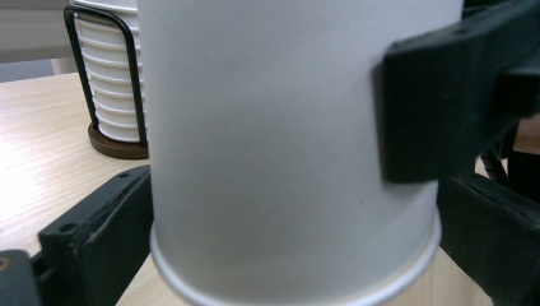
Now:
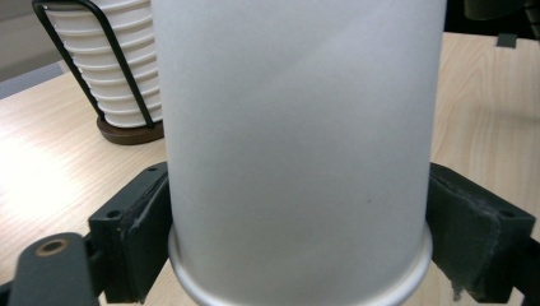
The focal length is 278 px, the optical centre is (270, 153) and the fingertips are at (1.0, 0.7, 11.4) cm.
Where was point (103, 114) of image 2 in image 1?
[98, 122]
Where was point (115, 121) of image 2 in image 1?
[108, 132]
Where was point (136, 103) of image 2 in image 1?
[136, 120]
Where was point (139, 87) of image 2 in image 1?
[143, 105]
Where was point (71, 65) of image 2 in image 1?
[82, 70]
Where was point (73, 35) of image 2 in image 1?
[94, 44]
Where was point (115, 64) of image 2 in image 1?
[127, 80]
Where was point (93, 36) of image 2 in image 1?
[114, 50]
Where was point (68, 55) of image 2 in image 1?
[81, 60]
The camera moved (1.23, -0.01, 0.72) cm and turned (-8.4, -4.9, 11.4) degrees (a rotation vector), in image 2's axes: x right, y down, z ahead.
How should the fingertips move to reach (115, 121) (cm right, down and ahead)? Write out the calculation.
Same point in image 1: (108, 132)
Lens distortion: small
With the camera's turn undone = (108, 132) rotated by (8.4, 4.9, -11.4) degrees = (132, 122)
Disparity in x = 132 - 115 = 17 px
Pixels from centre = 132 - 270 = -138 px
Depth = (focal length · move right - pixels from centre · move ahead) / disparity = (278 · 1.23 - (-138) · 0.72) / 17 = (341.94 - (-99.36)) / 17 = 441.3 / 17 = 26.0 cm
Right of the camera ≈ -14.7 cm
Down from the camera ≈ -3.0 cm
From the fingertips = (right, down, depth) - fingertips = (-14.7, -3.0, 26.0) - (1.0, 0.7, 11.4) = (-15.7, -3.7, 14.6) cm
Between the fingers? no
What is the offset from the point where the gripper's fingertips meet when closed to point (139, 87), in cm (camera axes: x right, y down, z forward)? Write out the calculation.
Same point in image 1: (143, 105)
Lens distortion: small
With the camera's turn undone = (143, 105) rotated by (8.4, 4.9, -11.4) degrees = (157, 88)
Disparity in x = 157 - 139 = 18 px
Pixels from centre = 157 - 270 = -113 px
Depth = (focal length · move right - pixels from centre · move ahead) / disparity = (278 · 1.23 - (-113) · 0.72) / 18 = (341.94 - (-81.36)) / 18 = 423.3 / 18 = 23.5 cm
Right of the camera = (x - centre x) · depth / focal length = (139 - 270) · 23.5 / 278 = -11.1 cm
Down from the camera = (y - centre y) · depth / focal length = (87 - 153) · 23.5 / 278 = -5.6 cm
From the fingertips = (right, down, depth) - fingertips = (-11.1, -5.6, 23.5) - (1.0, 0.7, 11.4) = (-12.1, -6.3, 12.1) cm
Between the fingers? no
